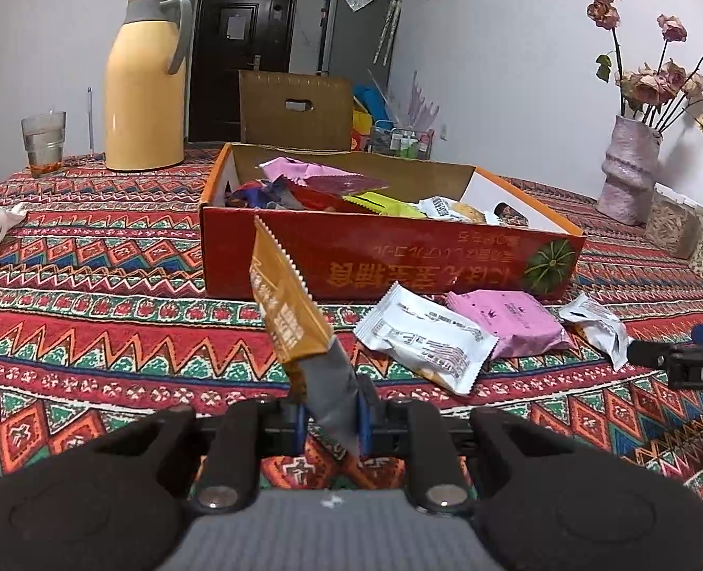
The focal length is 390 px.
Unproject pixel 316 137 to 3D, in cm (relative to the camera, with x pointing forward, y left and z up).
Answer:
(123.0, 11.4, 49.0)

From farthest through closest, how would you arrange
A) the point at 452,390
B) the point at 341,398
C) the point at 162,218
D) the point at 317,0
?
the point at 317,0, the point at 162,218, the point at 452,390, the point at 341,398

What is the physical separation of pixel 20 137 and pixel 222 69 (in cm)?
269.7

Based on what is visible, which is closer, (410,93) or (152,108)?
(152,108)

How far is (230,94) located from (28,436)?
4933mm

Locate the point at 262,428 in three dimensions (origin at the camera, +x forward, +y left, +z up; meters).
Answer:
(0.096, 0.023, -0.037)

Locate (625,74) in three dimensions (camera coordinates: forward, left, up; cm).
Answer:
(59.8, -59.6, 45.2)

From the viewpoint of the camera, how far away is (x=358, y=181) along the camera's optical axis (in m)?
0.29

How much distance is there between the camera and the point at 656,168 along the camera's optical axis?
0.68m

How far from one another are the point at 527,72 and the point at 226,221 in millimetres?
1488

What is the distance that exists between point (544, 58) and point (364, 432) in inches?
59.88

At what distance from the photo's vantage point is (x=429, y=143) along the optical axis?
213.9 cm

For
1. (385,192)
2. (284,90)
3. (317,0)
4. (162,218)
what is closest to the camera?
(162,218)

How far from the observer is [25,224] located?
1.085ft

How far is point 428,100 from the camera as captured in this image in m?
2.16

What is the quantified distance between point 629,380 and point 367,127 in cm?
259.5

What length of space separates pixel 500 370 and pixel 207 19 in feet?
16.60

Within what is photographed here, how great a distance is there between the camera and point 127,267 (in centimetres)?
28.8

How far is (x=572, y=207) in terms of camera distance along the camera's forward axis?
0.74 m

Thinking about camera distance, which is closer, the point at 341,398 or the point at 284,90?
the point at 341,398

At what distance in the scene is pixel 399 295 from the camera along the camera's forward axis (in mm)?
273

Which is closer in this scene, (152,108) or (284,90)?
(152,108)

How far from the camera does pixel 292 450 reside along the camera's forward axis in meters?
0.10
